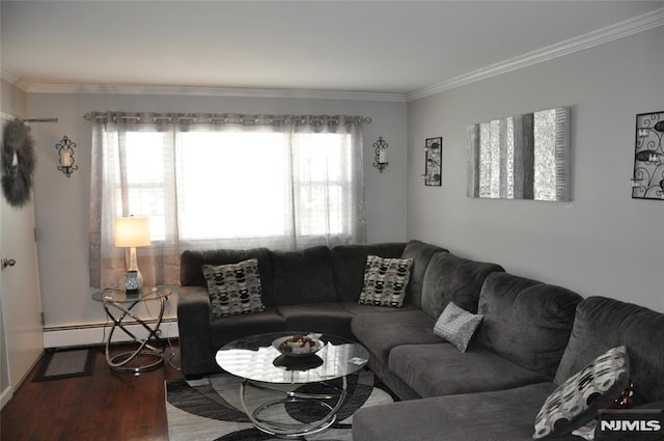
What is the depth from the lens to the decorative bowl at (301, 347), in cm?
346.9
